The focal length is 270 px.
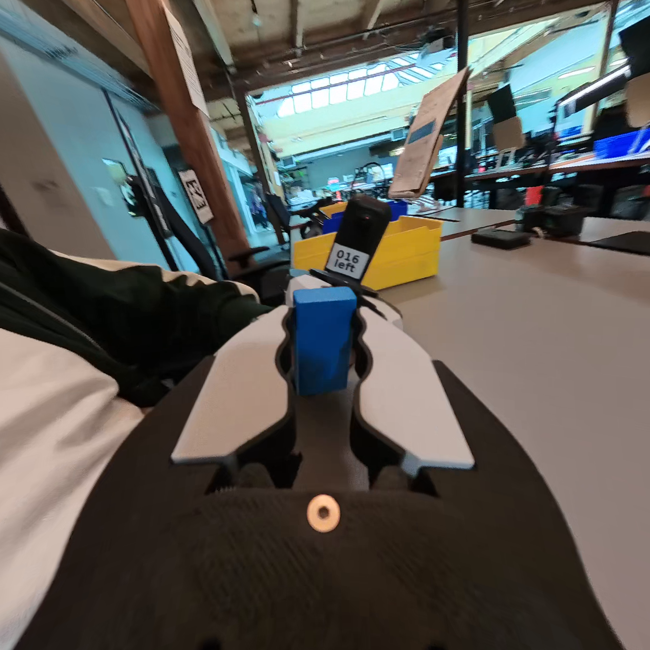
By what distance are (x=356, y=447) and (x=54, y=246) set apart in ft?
15.117

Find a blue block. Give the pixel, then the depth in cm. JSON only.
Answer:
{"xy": [322, 339], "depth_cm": 13.9}

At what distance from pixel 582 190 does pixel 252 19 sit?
18.741ft

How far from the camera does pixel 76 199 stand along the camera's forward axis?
3.188 m

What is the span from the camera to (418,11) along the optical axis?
4.607 meters

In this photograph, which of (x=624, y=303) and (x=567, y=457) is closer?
(x=567, y=457)

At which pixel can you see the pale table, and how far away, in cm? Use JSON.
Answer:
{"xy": [510, 334], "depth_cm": 33.2}

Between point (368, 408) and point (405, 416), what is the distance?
0.033 feet

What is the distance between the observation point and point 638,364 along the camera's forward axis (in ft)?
0.827

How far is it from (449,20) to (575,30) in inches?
94.72

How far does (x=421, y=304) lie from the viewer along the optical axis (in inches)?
17.89

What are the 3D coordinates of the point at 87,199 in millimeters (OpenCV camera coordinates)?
(-2848, -1508, 3270)

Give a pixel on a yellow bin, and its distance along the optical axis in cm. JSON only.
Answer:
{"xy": [401, 255], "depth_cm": 51.3}

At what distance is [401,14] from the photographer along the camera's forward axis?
4.590 m

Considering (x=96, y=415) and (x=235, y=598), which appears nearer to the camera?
(x=235, y=598)

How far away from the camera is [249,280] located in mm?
1091

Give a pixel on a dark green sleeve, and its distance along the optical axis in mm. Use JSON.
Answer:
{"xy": [141, 309], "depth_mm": 382}

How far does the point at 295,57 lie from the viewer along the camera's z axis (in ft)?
15.515

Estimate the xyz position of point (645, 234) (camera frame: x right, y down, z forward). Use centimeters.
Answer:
(59.9, -17.0, 50.9)

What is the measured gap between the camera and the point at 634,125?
1.452m

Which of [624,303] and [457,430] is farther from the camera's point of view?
[624,303]
